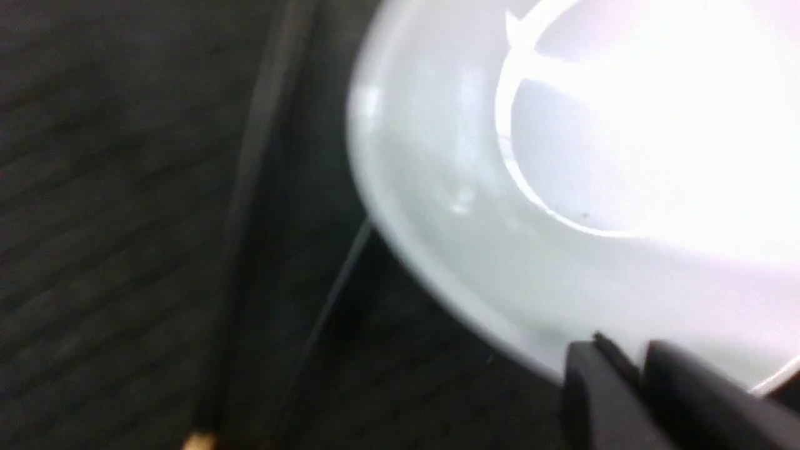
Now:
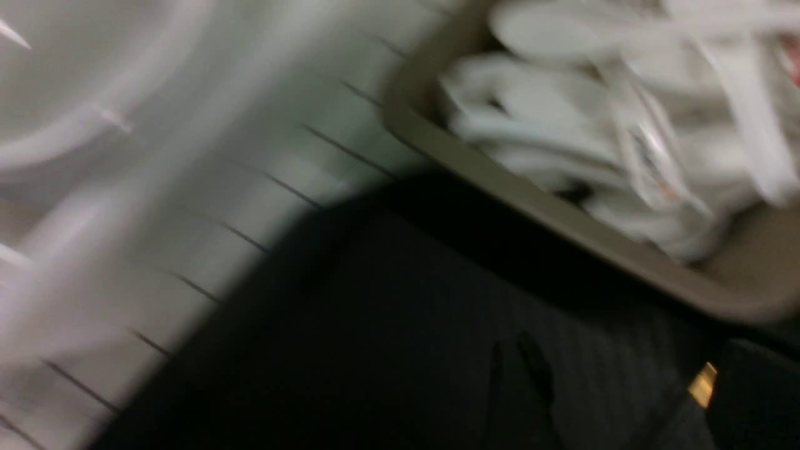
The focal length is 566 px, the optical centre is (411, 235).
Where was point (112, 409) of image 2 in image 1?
out of view
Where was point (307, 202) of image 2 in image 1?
out of view
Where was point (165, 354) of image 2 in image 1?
out of view
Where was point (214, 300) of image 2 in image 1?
out of view
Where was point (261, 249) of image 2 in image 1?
out of view
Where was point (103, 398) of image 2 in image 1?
out of view
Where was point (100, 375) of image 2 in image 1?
out of view
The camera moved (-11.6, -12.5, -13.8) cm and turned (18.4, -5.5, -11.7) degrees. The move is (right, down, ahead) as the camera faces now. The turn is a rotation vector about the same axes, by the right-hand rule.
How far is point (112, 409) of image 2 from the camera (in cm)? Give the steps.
In image 1: out of view, so can't triangulate
Estimated depth ~ 30.5 cm
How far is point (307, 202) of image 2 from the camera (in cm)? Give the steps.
In image 1: out of view, so can't triangulate
Estimated depth ~ 32.2 cm
